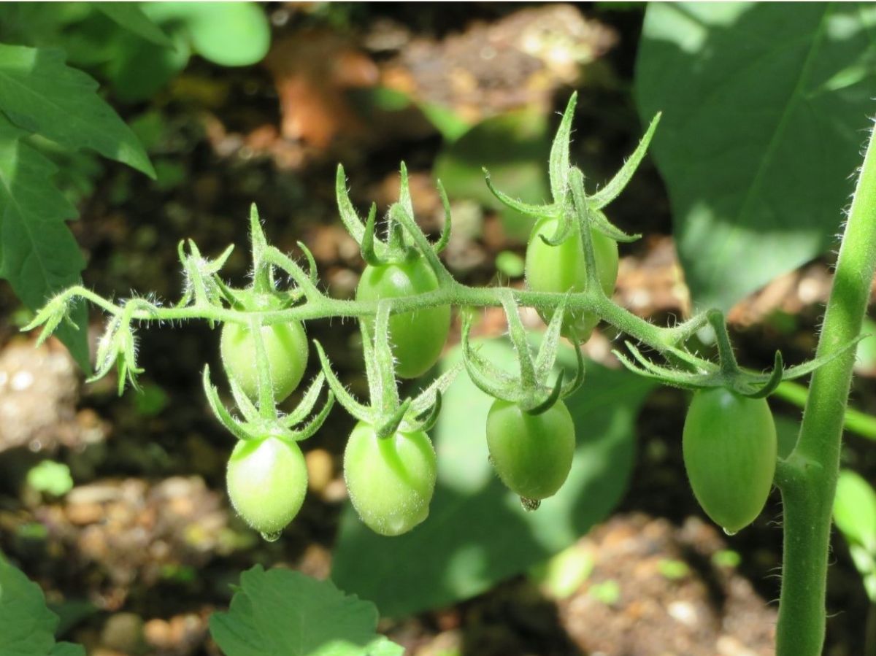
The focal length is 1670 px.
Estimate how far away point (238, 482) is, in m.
0.295
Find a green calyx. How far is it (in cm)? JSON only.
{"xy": [387, 385], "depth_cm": 28.7}
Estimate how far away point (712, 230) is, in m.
0.450
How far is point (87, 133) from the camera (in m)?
0.354
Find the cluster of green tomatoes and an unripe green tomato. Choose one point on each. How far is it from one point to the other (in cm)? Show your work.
Cluster of green tomatoes: at (420, 341), depth ≈ 30.7 cm
Unripe green tomato: at (728, 455), depth ≈ 28.2 cm
Difference across the image ≈ 5.6 cm
Depth difference = 30.7 - 28.2 = 2.5 cm
Straight-line distance = sqrt(difference across the image^2 + depth difference^2) = sqrt(5.6^2 + 2.5^2) = 6.1 cm
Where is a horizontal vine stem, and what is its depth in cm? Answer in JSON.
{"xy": [409, 303], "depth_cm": 29.6}
